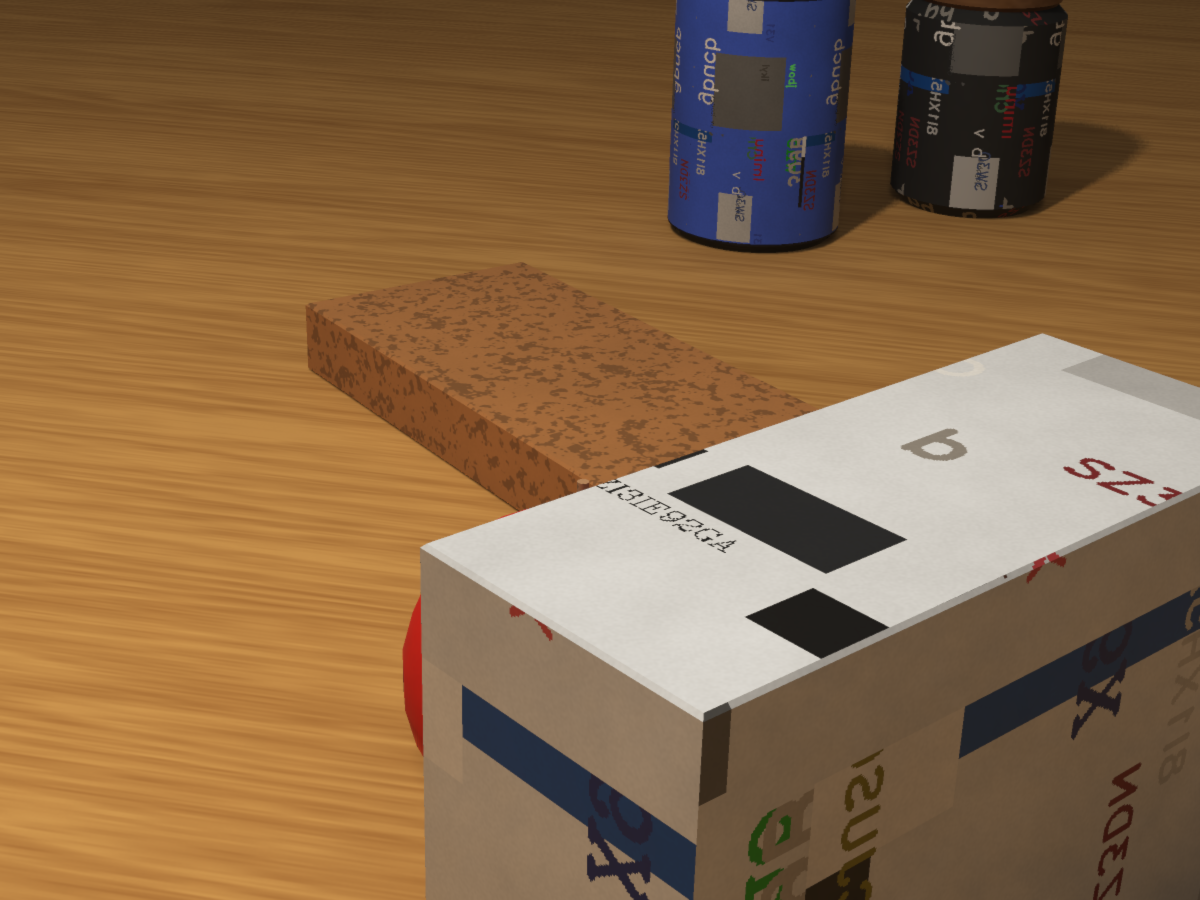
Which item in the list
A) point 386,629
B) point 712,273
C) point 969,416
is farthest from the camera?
point 712,273

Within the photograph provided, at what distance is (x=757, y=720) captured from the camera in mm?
262

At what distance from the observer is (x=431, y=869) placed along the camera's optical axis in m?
0.324

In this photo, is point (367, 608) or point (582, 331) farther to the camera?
point (582, 331)

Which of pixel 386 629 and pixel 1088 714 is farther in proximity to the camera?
pixel 386 629

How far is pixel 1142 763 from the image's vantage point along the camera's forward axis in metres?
0.346

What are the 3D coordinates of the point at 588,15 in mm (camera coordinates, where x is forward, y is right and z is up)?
(1239, -8, 289)

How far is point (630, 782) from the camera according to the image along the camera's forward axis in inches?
10.67

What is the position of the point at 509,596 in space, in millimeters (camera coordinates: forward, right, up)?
(284, -14, -22)

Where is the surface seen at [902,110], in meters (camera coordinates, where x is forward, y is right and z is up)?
(0.838, 0.136, 0.152)

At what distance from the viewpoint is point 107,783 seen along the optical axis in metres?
0.419

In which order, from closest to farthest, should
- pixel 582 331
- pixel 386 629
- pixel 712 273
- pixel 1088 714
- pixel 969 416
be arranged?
pixel 1088 714 → pixel 969 416 → pixel 386 629 → pixel 582 331 → pixel 712 273

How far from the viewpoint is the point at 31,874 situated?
388 millimetres

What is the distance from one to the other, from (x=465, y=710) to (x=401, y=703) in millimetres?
154

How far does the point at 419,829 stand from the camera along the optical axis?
1.331ft

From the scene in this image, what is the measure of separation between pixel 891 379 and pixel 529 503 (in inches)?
6.71

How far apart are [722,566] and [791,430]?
57 mm

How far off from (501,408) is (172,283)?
22.5cm

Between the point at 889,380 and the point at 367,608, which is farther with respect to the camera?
the point at 889,380

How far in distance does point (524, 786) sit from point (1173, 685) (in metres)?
0.128

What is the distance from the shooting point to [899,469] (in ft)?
1.083

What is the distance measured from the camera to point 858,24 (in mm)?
1234

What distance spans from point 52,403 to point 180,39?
57.8 cm
